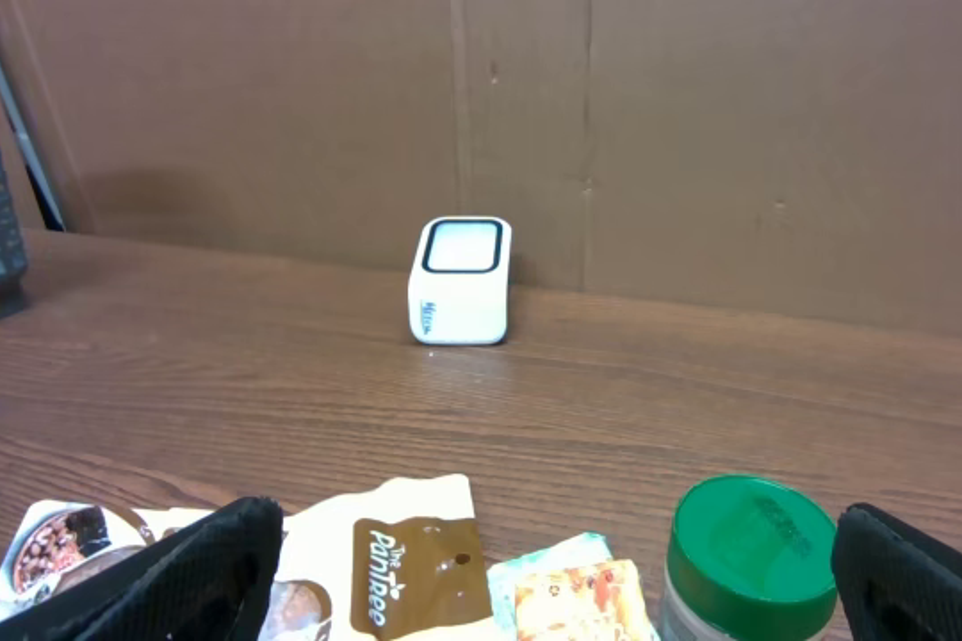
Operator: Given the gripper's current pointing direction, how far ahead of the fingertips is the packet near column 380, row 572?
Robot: 12.9 cm
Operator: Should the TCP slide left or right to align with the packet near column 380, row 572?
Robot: Left
